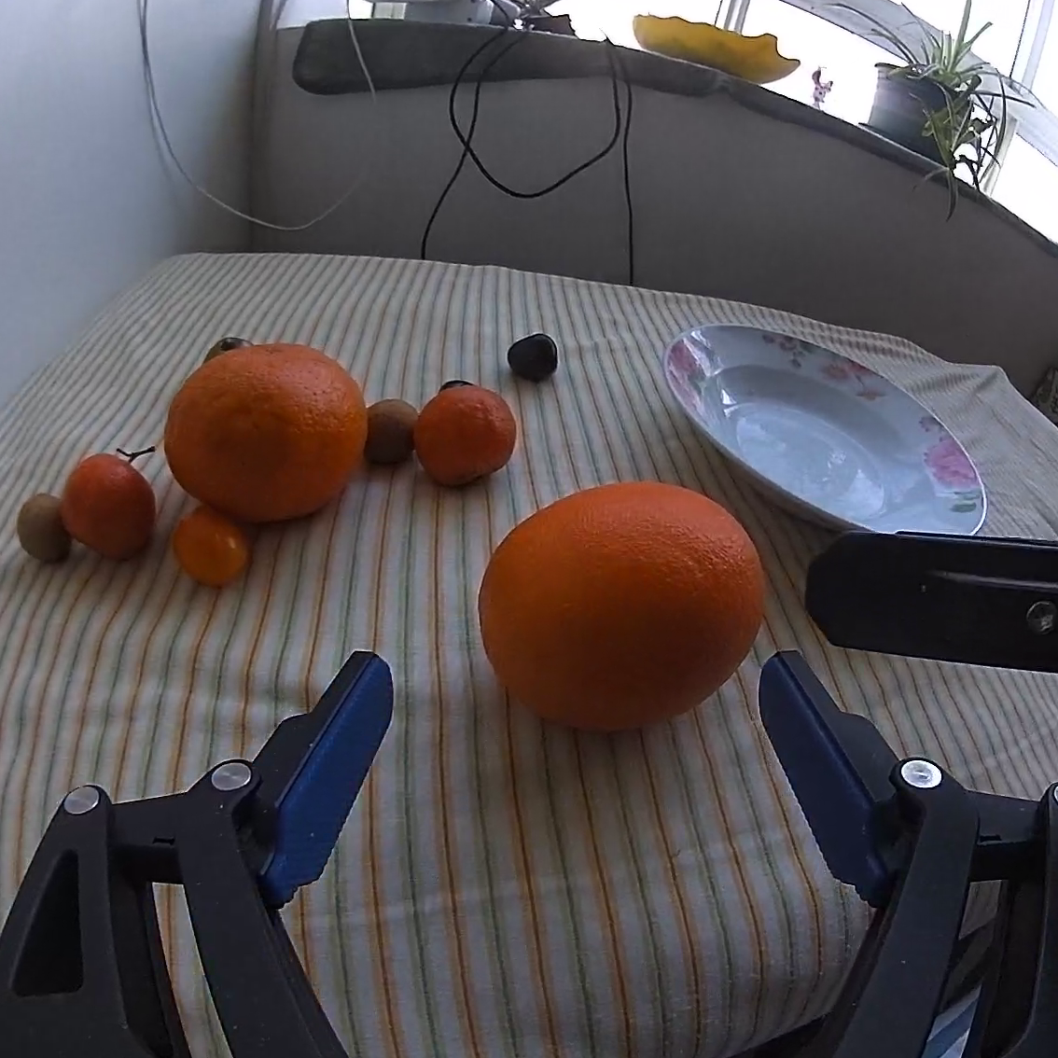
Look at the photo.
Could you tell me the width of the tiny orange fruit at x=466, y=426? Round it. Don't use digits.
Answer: Four centimetres.
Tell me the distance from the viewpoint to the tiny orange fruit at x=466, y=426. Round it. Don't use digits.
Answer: Twenty centimetres.
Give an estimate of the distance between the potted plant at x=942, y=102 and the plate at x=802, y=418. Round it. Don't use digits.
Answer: Fifty-one centimetres.
